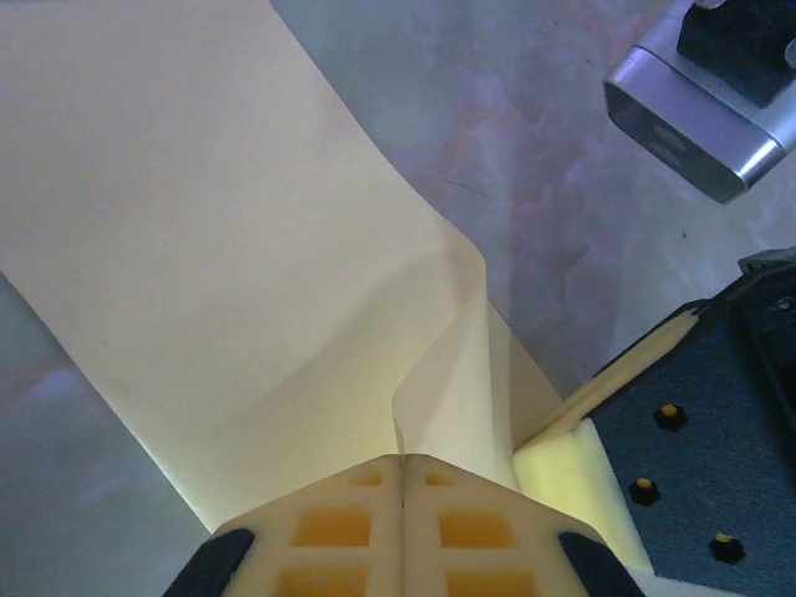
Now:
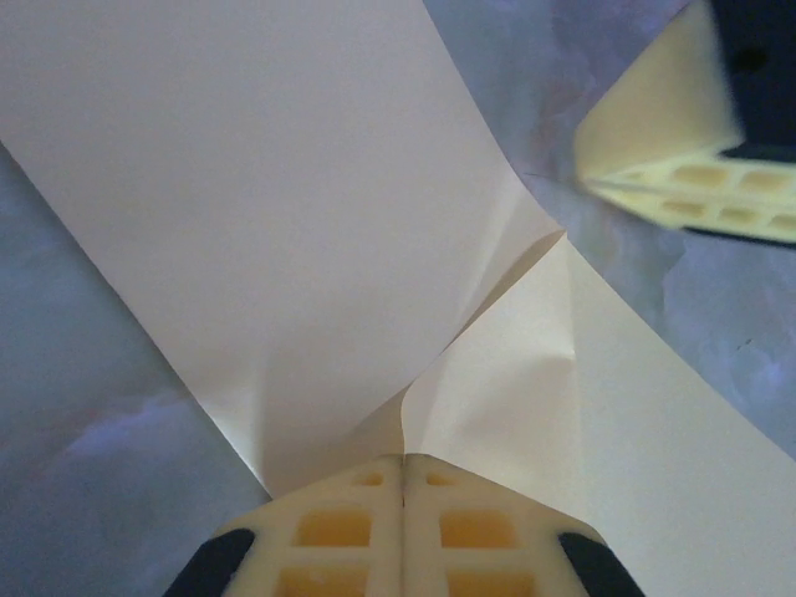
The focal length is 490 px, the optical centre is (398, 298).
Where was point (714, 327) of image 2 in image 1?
[614, 315]
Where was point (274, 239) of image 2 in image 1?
[210, 232]
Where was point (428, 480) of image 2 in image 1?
on the gripper
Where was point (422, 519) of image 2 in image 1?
on the gripper
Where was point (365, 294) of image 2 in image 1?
[289, 278]
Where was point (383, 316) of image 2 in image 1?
[305, 297]
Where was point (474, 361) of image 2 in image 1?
[386, 337]
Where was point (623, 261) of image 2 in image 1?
[529, 257]
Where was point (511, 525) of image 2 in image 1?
on the gripper
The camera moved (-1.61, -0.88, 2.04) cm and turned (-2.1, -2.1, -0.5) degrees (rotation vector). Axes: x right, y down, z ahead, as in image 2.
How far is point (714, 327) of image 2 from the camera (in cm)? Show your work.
In image 1: (614, 315)
Lens distortion: small
Corrected for the turn = (614, 315) rotated by (2.1, 2.1, 0.5) degrees = (636, 299)
Disparity in x = 636 − 714 = -78 px
Pixels from centre = 636 − 398 = 238 px
Depth = (focal length × move right − pixels from centre × move ahead) / disparity = (490 × (-1.61) − 238 × 2.04) / (-78) = (-788.9 − 485.52) / (-78) = -1274.42 / (-78) = 16.3 cm
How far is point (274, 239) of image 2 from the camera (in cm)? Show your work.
In image 1: (210, 232)
Lens distortion: small
Corrected for the turn = (210, 232) rotated by (2.1, 2.1, 0.5) degrees = (230, 213)
Disparity in x = 230 − 274 = -44 px
Pixels from centre = 230 − 398 = -168 px
Depth = (focal length × move right − pixels from centre × move ahead) / disparity = (490 × (-1.61) − (-168) × 2.04) / (-44) = (-788.9 − (-342.72)) / (-44) = -446.18 / (-44) = 10.1 cm
